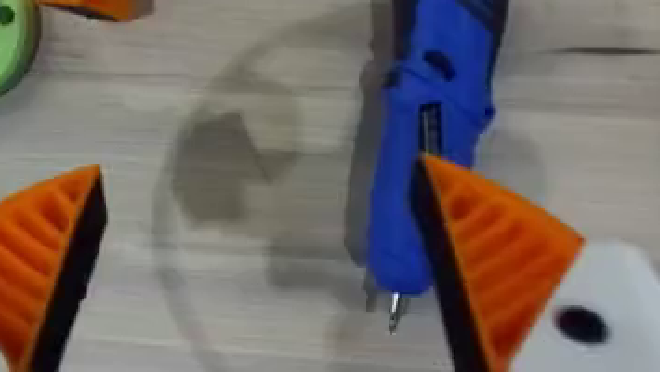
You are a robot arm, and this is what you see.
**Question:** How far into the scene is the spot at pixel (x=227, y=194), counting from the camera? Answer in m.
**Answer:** 0.368 m

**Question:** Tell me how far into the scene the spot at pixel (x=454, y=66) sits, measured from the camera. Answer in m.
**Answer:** 0.325 m

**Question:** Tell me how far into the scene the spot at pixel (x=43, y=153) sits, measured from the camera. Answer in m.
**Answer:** 0.357 m

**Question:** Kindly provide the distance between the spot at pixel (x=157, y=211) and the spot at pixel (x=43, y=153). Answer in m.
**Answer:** 0.070 m

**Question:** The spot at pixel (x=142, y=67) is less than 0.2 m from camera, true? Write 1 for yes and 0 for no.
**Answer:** 0

